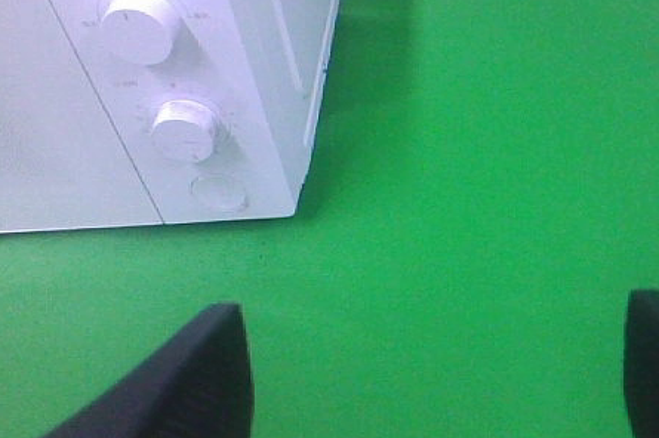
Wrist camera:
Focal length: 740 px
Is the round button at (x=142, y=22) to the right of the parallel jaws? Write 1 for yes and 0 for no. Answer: 0
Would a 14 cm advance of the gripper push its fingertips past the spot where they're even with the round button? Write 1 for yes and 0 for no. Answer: 0
